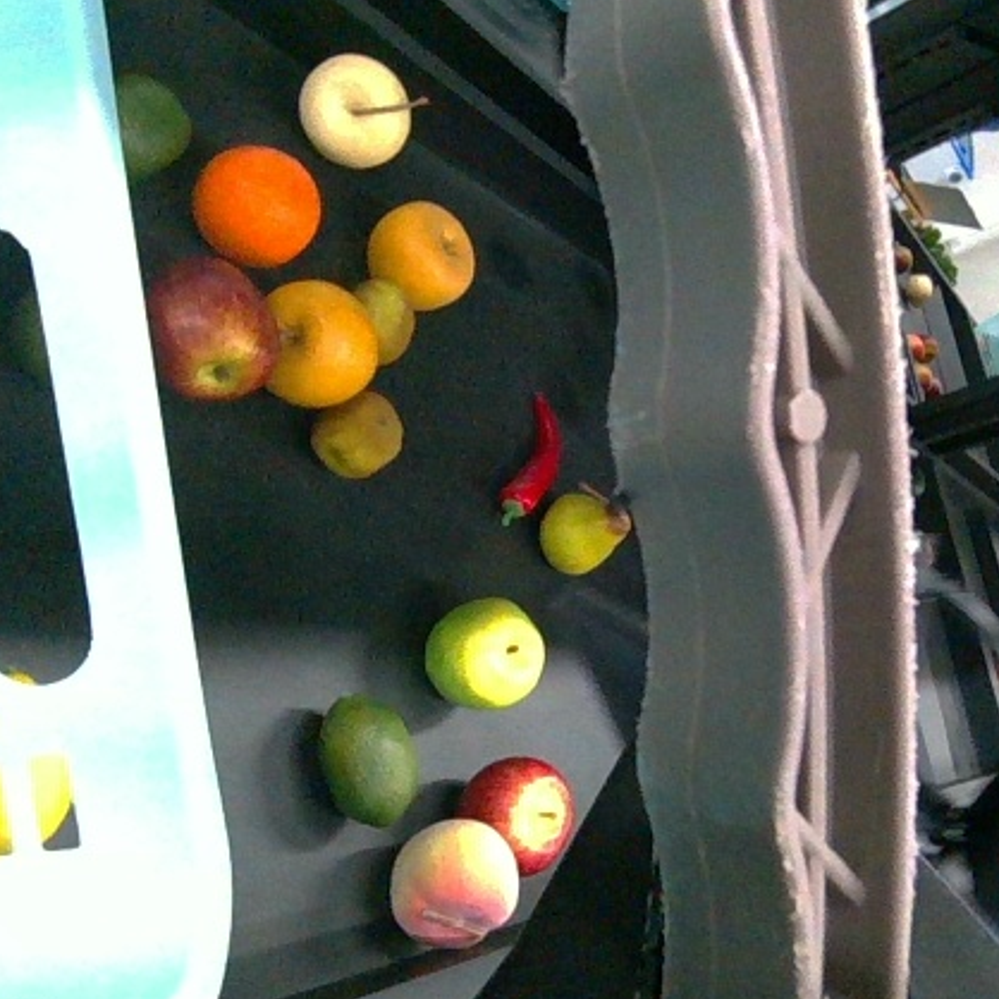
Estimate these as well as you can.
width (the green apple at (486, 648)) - 7.8cm
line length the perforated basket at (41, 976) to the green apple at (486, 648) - 40.0cm
